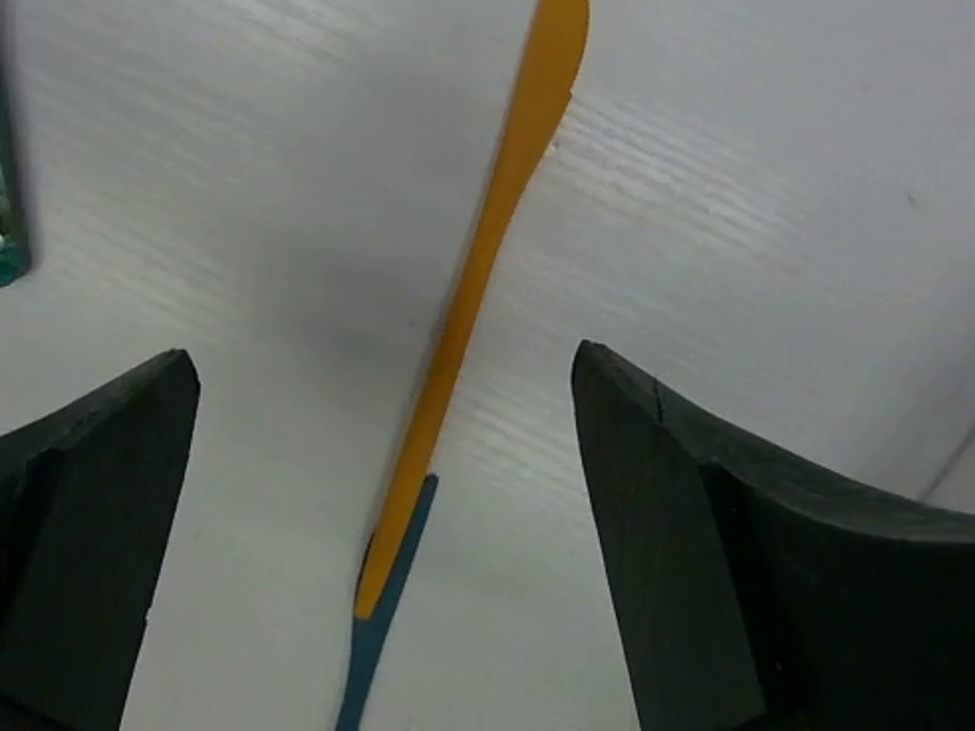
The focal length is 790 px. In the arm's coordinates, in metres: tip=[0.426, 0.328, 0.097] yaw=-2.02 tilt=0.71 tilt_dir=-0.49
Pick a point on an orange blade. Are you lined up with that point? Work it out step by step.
Orange blade: at (499, 225)
Where the gripper would land if lowered vertically: (384, 295)
Offset right in the image: about 0.030 m
Offset up in the image: about 0.019 m
Image right, in the arm's axes = (cos(yaw), sin(yaw)) = (cos(-2.02), sin(-2.02)) = (-0.434, -0.901)
Image up, in the arm's axes = (-sin(yaw), cos(yaw)) = (0.901, -0.434)
Move = offset right * image right + offset up * image up = 0.030 * (-0.434, -0.901) + 0.019 * (0.901, -0.434) = (0.004, -0.035) m
New position = tip + move = (0.426, 0.328) + (0.004, -0.035) = (0.430, 0.293) m
Distance to move = sqrt(0.004^2 + (-0.035)^2) = 0.035 m
Lined up (within 0.02 m)? 0.035 >= 0.02, so no
